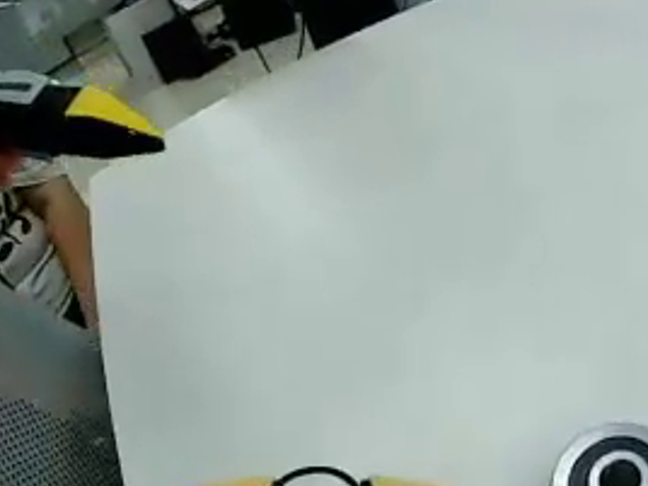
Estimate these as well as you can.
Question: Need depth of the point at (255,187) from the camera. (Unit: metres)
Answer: 0.356

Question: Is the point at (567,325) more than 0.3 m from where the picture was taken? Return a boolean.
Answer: false

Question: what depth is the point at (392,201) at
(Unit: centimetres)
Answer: 29.0

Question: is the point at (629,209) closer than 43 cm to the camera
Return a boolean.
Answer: true

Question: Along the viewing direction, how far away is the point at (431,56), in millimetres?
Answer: 442

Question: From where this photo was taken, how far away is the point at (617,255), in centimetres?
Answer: 20.2

